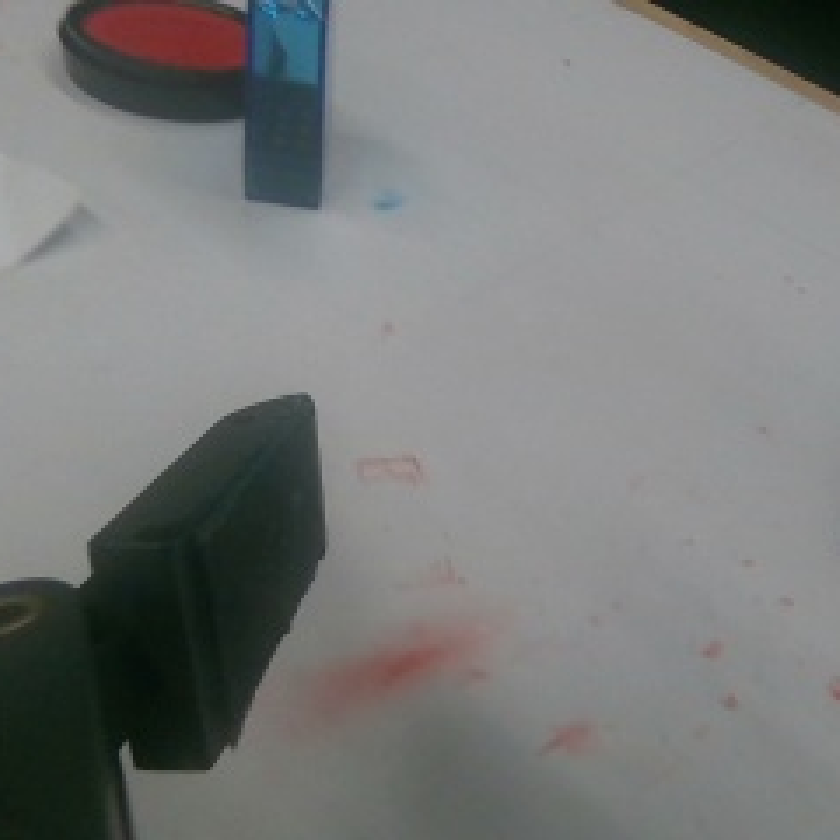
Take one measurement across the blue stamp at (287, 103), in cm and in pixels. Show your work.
True size ≈ 2.0 cm
Edges: (245, 102), (322, 105)
Size in pixels = sqrt((322 - 245)^2 + (105 - 102)^2) = 77 px
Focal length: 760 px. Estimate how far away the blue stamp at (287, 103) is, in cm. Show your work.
Distance = focal length * true size / size in pixels = 760 * 2.0 / 77 = 19.7 cm
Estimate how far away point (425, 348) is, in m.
0.19
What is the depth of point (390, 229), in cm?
22.5
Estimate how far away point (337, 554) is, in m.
0.15
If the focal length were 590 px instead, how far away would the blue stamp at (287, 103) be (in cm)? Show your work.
Distance = focal length * true size / size in pixels = 590 * 2.0 / 77 = 15.3 cm
